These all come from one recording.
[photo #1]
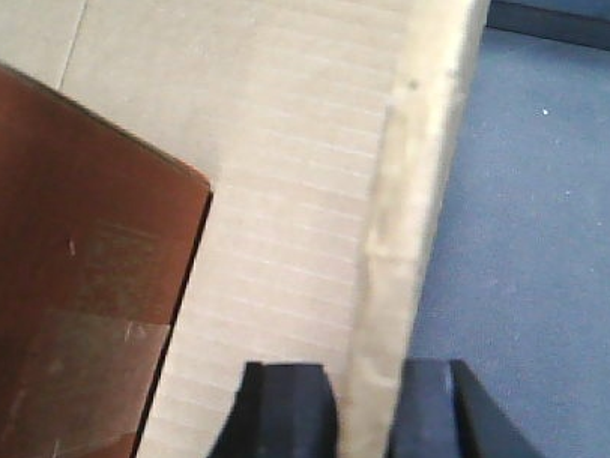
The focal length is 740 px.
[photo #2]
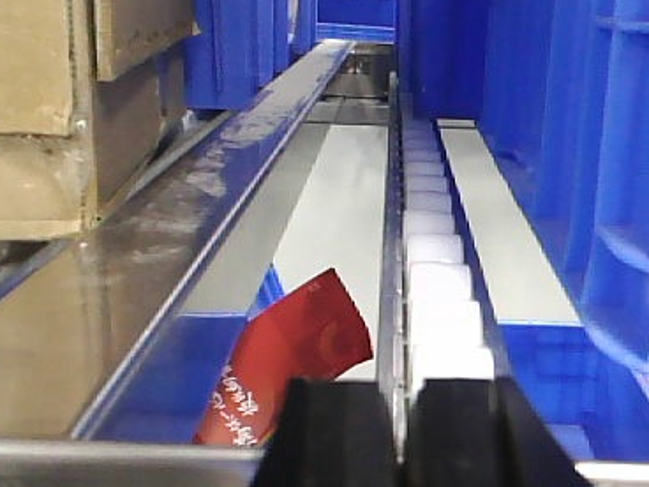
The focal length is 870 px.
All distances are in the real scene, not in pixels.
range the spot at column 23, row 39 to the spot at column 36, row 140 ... 3.4 cm
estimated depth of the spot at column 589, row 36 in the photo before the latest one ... 82.0 cm
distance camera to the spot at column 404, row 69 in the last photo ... 65.2 cm
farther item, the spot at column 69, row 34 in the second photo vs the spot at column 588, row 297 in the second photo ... the spot at column 69, row 34 in the second photo
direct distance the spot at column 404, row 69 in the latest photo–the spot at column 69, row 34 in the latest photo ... 38.2 cm
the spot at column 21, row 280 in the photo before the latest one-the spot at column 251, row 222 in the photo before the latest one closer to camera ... the spot at column 21, row 280 in the photo before the latest one
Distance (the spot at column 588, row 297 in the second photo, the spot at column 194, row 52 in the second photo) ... 38.1 cm
